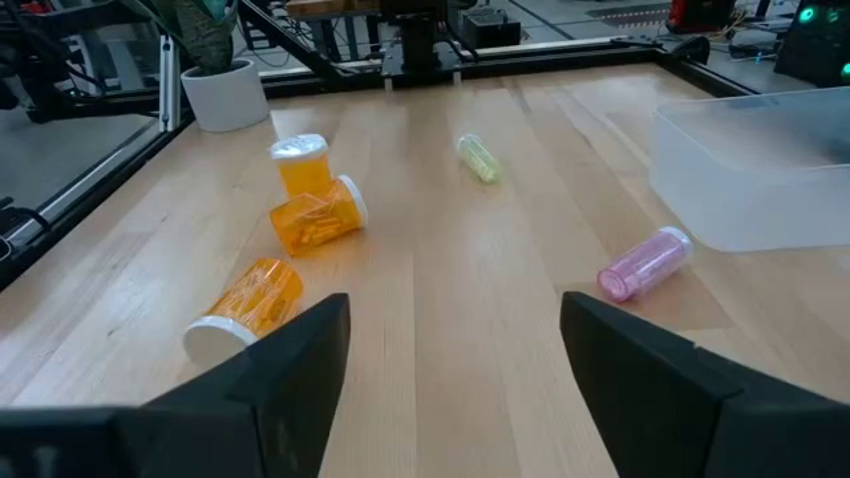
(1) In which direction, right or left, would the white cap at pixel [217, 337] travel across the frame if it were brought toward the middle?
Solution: right
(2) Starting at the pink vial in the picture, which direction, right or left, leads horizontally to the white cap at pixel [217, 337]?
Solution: left
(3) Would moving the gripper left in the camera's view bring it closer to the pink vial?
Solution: no
